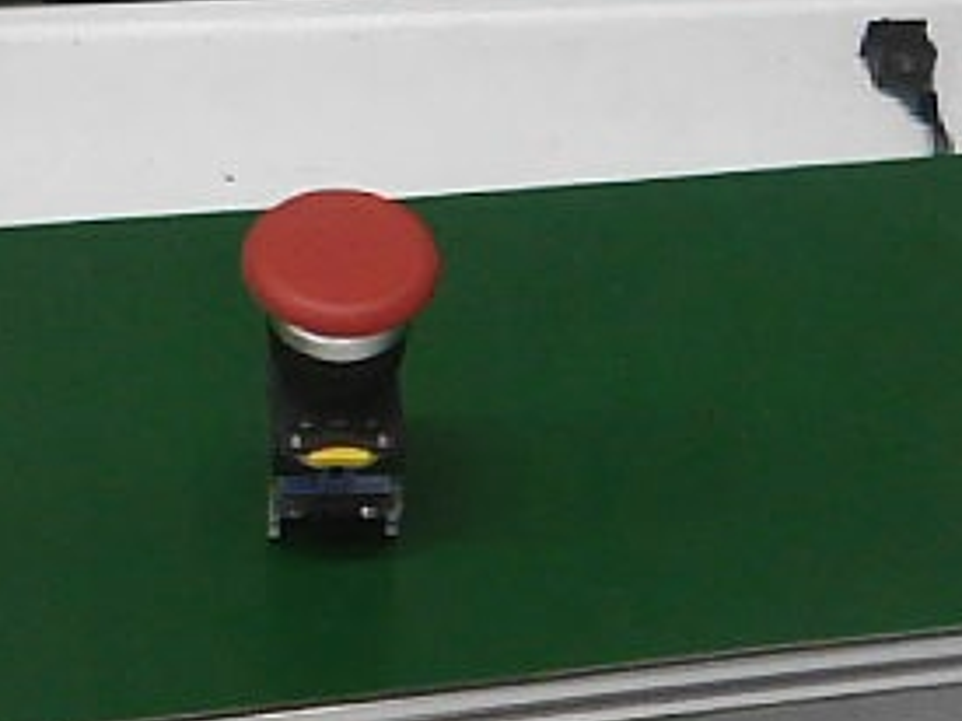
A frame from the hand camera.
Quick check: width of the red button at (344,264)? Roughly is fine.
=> 0.04 m
